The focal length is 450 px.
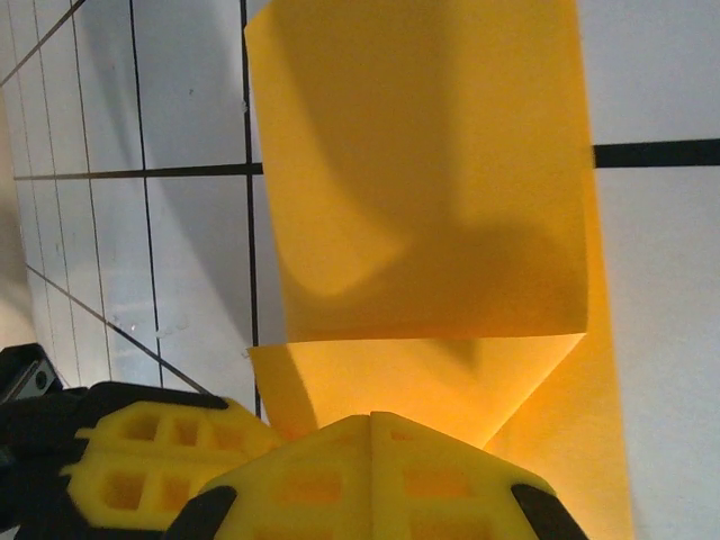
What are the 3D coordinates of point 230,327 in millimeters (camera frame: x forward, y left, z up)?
(180, 52, -21)

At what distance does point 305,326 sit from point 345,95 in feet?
0.228

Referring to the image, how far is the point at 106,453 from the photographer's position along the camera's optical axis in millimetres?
110

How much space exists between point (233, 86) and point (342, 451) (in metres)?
0.132

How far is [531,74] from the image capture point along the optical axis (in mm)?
82

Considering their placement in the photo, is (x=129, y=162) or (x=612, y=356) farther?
(x=129, y=162)

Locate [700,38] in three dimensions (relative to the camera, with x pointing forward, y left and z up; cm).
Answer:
(6.5, -5.0, 3.5)

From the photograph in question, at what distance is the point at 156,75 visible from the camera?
198 millimetres

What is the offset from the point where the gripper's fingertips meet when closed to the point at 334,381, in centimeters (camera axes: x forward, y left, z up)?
(3.3, 0.9, 0.4)

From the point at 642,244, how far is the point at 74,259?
0.392 meters

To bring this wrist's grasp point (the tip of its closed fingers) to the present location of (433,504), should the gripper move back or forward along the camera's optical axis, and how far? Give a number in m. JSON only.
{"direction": "back", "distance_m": 0.035}

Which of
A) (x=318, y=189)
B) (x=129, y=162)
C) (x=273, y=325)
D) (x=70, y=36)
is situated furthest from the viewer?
(x=70, y=36)

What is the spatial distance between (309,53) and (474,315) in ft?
0.278

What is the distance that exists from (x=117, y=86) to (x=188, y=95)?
3.42 inches

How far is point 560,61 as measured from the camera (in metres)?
0.078

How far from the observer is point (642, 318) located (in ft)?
0.245

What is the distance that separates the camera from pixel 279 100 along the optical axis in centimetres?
13.5

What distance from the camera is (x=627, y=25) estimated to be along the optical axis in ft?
0.232

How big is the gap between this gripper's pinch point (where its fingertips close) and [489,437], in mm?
26

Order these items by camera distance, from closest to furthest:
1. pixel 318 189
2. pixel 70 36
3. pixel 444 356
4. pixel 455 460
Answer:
1. pixel 455 460
2. pixel 444 356
3. pixel 318 189
4. pixel 70 36

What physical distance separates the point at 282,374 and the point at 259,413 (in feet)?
0.141

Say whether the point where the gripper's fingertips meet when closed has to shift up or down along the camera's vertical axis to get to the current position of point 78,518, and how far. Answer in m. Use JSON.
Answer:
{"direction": "down", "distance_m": 0.018}

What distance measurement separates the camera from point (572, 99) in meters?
0.078

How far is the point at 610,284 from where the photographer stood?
0.255ft

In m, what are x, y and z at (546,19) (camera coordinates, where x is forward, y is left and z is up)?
(0.079, -0.034, 0.046)

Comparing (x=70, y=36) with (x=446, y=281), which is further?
(x=70, y=36)
